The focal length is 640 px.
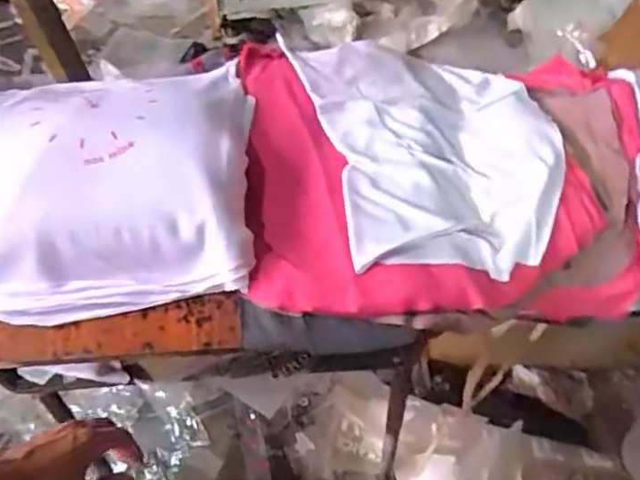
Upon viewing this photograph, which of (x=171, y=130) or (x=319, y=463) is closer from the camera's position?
(x=171, y=130)

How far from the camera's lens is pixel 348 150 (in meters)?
0.87

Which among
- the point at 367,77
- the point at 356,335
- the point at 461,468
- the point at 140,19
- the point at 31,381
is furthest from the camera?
the point at 140,19

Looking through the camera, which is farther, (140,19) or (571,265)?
(140,19)

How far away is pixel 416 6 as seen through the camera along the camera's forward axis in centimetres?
215.5

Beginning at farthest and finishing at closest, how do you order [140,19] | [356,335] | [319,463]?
1. [140,19]
2. [319,463]
3. [356,335]

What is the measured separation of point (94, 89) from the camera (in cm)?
91.9

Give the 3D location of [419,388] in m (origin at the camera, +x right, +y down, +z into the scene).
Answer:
(0.211, 0.319, 1.409)

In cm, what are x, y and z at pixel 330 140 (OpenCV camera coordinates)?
(1.4, -13.7, 89.0)

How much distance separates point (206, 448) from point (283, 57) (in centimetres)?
90.4

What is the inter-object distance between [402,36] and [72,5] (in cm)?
117.6

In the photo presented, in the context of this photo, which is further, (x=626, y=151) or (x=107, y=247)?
(x=626, y=151)

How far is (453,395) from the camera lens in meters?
1.41

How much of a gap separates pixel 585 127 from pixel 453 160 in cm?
19.7

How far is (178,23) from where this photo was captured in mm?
2186

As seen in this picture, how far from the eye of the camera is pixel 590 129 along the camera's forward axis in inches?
35.96

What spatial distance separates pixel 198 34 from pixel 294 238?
147.1cm

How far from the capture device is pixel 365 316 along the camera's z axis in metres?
0.76

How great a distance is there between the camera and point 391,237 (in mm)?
778

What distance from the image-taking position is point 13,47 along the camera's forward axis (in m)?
2.09

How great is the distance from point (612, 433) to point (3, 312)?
124.8 cm

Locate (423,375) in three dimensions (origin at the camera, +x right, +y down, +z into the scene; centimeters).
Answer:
(21.8, 28.9, 139.4)

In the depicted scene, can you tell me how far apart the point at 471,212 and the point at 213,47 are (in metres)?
1.52
